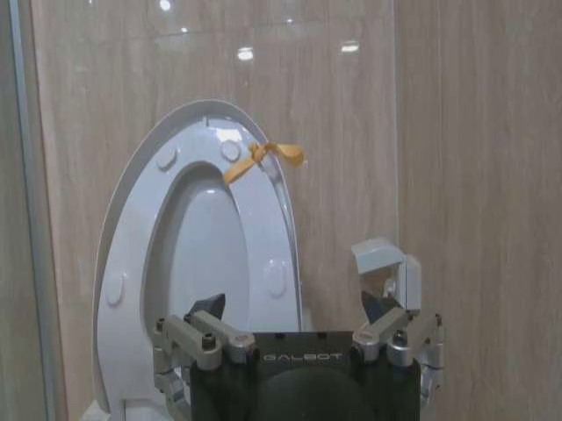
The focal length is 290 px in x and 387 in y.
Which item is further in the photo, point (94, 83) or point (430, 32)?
point (94, 83)

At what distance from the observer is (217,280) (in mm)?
577

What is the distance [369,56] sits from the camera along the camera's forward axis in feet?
2.713

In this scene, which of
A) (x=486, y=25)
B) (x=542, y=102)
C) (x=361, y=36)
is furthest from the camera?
(x=361, y=36)

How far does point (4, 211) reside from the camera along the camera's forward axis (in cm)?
79.7

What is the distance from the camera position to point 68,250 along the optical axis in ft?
2.917

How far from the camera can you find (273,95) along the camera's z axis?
2.775 ft

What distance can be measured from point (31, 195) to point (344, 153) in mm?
954

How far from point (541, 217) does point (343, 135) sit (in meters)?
0.547

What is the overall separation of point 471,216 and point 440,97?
0.203m

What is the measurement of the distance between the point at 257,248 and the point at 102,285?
11.98 inches

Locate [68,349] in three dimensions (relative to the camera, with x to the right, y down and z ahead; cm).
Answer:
(-68.5, 32.3, 88.6)

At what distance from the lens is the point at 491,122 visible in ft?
1.434

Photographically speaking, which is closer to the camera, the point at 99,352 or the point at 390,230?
the point at 99,352

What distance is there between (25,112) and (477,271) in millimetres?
1186

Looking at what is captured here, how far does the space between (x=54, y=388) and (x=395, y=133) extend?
1.209 m

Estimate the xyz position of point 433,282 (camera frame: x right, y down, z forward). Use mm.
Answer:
(339, 119, 647)

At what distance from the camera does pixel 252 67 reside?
33.04 inches

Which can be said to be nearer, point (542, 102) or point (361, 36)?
point (542, 102)

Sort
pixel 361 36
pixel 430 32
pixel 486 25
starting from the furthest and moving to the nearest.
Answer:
1. pixel 361 36
2. pixel 430 32
3. pixel 486 25

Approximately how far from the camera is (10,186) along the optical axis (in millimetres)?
810

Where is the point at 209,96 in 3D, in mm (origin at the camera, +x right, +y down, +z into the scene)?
(-226, -262, 849)

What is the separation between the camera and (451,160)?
1.798 ft
